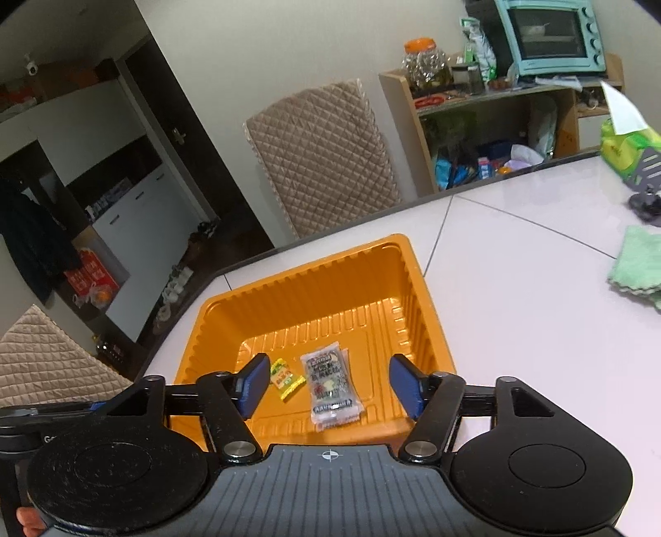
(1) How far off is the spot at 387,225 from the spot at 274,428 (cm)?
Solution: approx 34.2 cm
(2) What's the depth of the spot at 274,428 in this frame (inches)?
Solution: About 11.2 in.
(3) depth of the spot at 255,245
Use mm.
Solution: The spot at 255,245 sits about 2310 mm away.
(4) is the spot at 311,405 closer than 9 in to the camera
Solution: No
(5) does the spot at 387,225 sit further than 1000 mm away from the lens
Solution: No
